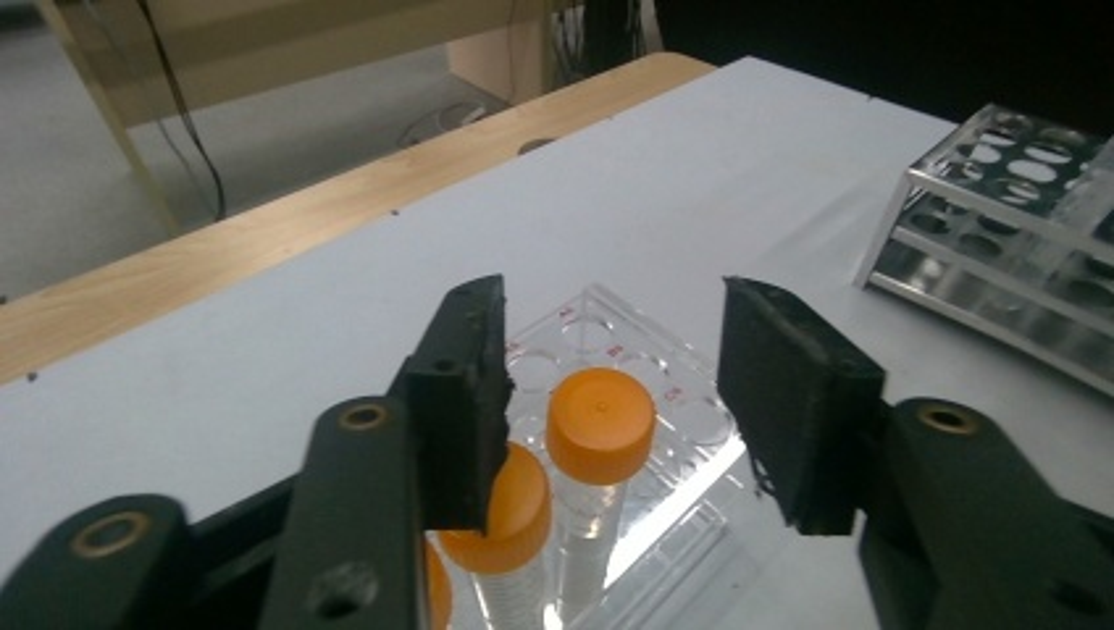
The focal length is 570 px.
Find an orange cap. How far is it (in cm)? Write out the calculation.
Position in the image: (600, 402)
Opposite edges: (600, 368), (600, 484)
Size in pixels = 484 − 368 = 116 px
True size ≈ 2.2 cm
Depth = focal length × true size / size in pixels = 570 × 2.2 / 116 = 10.8 cm
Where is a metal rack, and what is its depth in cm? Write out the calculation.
Position in the image: (991, 248)
Opposite edges: (987, 331), (1074, 132)
Size in pixels = √((1074 − 987)² + (331 − 132)²) = 217 px
True size ≈ 11.0 cm
Depth = focal length × true size / size in pixels = 570 × 11.0 / 217 = 28.9 cm
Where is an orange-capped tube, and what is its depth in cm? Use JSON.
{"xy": [497, 555], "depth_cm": 8.6}
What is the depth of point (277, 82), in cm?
137.0
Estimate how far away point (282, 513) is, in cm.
6.9
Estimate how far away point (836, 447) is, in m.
0.074
